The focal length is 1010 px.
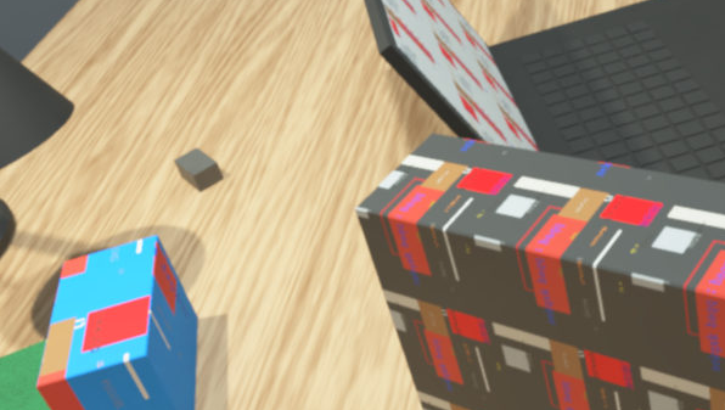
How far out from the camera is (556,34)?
0.89 meters

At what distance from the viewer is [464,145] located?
448 millimetres

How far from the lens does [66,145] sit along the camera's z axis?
39.48 inches

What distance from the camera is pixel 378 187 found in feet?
1.44

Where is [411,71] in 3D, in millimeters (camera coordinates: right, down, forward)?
(26, -71, 536)

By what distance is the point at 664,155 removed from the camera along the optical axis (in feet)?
2.31

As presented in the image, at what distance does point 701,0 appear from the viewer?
0.87 metres

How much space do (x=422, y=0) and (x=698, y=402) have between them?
0.43m

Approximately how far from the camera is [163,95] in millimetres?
1037

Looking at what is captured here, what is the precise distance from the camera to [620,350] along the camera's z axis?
37.9 cm

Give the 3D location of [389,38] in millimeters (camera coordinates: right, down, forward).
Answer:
(15, -88, 535)

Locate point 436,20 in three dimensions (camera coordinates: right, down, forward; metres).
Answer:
(0.053, -0.133, 0.727)

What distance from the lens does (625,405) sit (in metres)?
0.40
